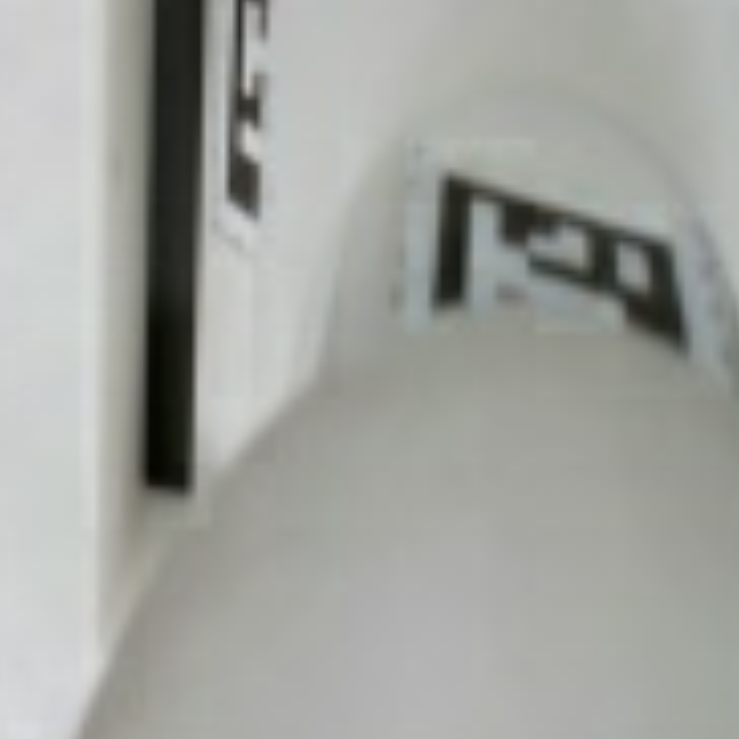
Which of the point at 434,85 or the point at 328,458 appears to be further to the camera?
the point at 434,85

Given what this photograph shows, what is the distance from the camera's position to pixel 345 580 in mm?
68

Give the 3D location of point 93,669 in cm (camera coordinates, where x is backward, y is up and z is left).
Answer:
(-18.1, -2.3, 3.9)

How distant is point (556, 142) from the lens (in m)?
0.117

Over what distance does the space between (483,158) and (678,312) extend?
2.0 cm

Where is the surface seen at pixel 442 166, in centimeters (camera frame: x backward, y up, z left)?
(-11.1, 1.0, -0.6)

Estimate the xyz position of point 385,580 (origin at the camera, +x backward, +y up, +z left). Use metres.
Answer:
(-0.068, -0.006, -0.001)

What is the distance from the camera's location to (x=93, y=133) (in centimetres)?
16.5

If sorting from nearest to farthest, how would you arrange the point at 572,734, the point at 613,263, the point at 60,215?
1. the point at 572,734
2. the point at 613,263
3. the point at 60,215

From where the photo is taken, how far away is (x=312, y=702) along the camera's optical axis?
66 millimetres

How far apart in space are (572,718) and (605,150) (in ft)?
0.189

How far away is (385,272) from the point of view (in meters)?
0.103

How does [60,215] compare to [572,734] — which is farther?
[60,215]

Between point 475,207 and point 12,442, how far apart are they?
3.54 inches

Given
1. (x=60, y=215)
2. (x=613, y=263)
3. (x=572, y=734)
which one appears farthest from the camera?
(x=60, y=215)

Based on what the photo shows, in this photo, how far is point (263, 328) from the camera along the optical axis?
0.130m

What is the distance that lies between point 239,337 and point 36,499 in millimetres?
31

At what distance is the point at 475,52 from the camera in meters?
0.124

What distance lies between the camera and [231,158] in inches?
7.18

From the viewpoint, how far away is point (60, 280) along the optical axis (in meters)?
0.170

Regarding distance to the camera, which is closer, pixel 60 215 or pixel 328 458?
pixel 328 458

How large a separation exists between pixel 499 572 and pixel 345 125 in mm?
62
